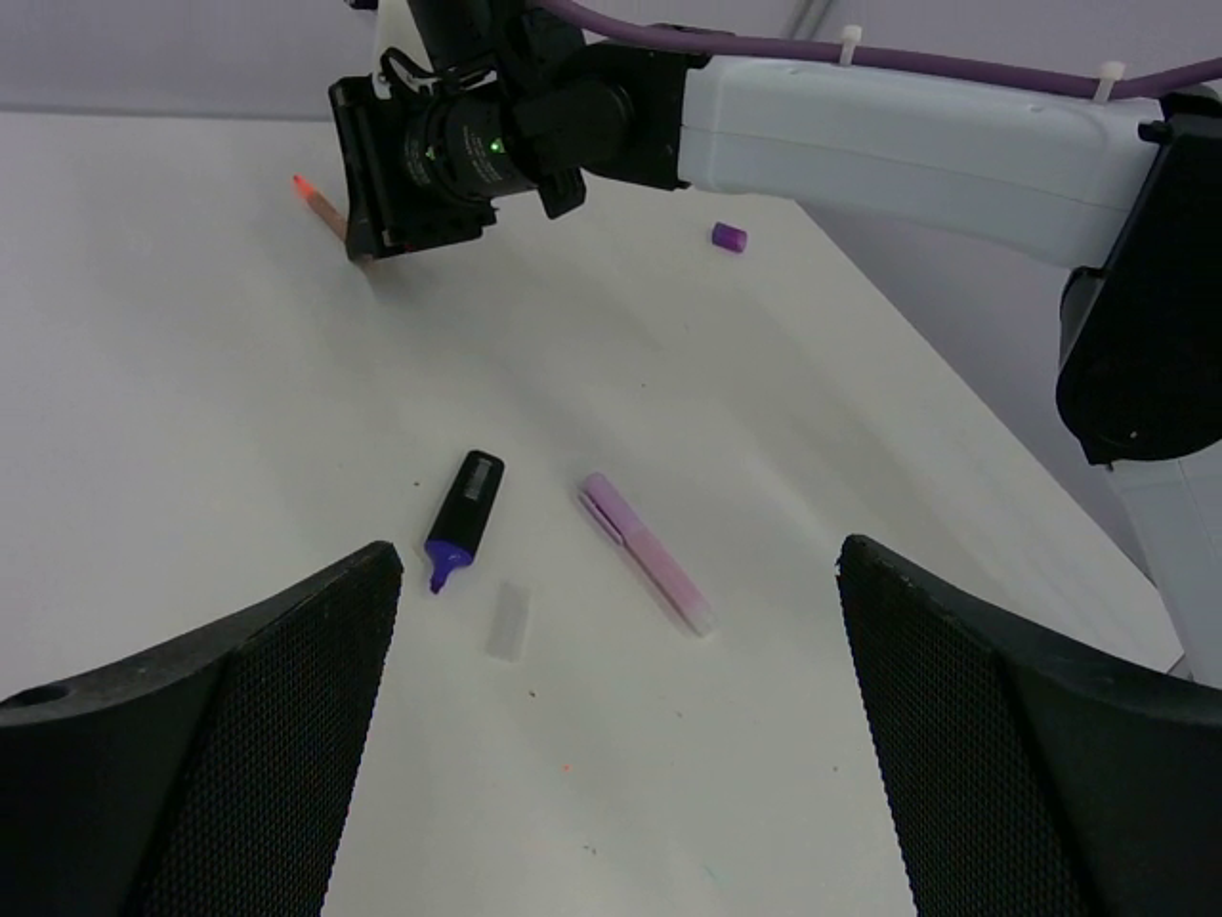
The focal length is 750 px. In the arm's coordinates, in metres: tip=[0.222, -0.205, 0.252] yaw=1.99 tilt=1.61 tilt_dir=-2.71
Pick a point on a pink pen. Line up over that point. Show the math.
Pink pen: at (608, 507)
Going straight down, the gripper lands at: (411, 858)
Gap right in the image ~ 0.079 m
Gap up in the image ~ 0.197 m
Image right, in the arm's axes = (cos(yaw), sin(yaw)) = (cos(1.99), sin(1.99)) = (-0.407, 0.913)
Image up, in the arm's axes = (-sin(yaw), cos(yaw)) = (-0.913, -0.407)
Move = gap right * image right + gap up * image up = 0.079 * (-0.407, 0.913) + 0.197 * (-0.913, -0.407) = (-0.212, -0.008) m
New position = tip + move = (0.222, -0.205) + (-0.212, -0.008) = (0.010, -0.213) m
Length of the move = sqrt((-0.212)**2 + (-0.008)**2) = 0.212 m
Lined up to begin with (within 0.02 m)? 0.212 >= 0.02, so no
